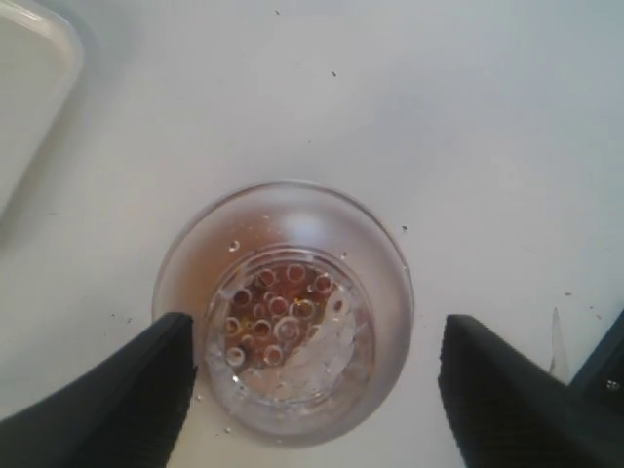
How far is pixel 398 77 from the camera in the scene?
0.343m

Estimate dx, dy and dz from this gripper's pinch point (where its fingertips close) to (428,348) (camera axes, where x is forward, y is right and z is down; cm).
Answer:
(21.5, 8.0, 6.3)

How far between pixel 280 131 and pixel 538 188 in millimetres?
202

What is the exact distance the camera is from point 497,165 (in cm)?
35.9

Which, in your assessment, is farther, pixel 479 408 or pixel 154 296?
pixel 154 296

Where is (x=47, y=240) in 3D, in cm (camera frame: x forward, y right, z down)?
(28.0, -15.2, 1.6)

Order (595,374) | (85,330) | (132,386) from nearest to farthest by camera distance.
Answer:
1. (132,386)
2. (85,330)
3. (595,374)

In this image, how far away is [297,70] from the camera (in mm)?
324

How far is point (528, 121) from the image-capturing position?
0.370 m

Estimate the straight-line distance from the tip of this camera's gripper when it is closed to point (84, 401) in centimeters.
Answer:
5.7

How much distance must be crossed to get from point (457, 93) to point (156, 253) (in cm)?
23.9

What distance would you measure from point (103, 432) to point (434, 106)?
32.1cm

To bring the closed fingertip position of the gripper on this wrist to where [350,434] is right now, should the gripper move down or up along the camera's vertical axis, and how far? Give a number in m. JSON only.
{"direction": "down", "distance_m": 0.115}

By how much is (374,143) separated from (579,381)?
23.0 cm

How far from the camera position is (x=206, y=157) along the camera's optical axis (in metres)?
0.304

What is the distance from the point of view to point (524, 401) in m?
0.079

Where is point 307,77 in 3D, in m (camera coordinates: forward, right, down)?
(0.325, -0.002, -0.091)

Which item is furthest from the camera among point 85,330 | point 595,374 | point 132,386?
point 595,374

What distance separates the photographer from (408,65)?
34.5 cm

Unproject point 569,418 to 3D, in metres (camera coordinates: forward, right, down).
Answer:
(0.073, 0.039, 0.031)

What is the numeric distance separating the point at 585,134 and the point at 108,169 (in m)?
0.352

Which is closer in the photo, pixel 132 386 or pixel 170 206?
pixel 132 386

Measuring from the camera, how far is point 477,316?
34.5cm

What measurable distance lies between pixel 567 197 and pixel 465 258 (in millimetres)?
101

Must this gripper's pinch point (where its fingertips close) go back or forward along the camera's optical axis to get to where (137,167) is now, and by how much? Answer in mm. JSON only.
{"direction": "forward", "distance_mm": 174}

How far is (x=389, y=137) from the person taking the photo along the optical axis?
1.106 feet

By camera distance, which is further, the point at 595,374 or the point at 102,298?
the point at 595,374
